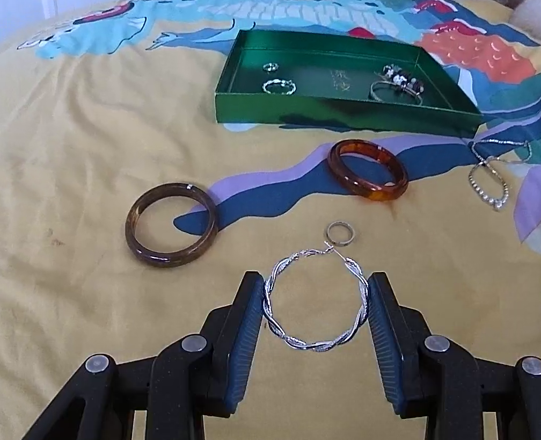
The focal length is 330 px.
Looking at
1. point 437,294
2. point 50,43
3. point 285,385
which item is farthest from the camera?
point 50,43

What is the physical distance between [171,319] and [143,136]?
0.653 ft

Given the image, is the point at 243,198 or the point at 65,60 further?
the point at 65,60

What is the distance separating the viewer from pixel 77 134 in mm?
318

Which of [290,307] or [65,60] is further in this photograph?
[65,60]

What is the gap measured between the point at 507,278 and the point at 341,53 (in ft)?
1.349

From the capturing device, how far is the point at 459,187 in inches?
10.82

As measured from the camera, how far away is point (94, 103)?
360mm

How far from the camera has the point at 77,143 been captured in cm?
30.7

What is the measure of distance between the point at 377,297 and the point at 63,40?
2.695ft

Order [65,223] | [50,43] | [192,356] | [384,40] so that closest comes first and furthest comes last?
[192,356]
[65,223]
[384,40]
[50,43]

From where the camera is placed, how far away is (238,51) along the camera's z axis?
424mm

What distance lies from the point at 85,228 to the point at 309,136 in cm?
22.3

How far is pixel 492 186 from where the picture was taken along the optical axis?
0.903 feet

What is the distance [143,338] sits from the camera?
0.189 meters

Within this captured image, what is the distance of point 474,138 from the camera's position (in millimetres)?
328

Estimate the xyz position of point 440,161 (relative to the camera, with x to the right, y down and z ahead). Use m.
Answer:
(0.171, -0.058, 0.299)

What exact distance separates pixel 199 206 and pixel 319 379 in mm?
158

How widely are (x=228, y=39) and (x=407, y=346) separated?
54.8 cm

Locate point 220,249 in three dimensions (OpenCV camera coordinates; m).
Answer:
(-0.036, 0.021, 0.236)

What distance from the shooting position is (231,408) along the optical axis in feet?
0.231

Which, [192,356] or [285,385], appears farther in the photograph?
[285,385]

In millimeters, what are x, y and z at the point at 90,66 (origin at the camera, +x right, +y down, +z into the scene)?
(-301, -236, 436)
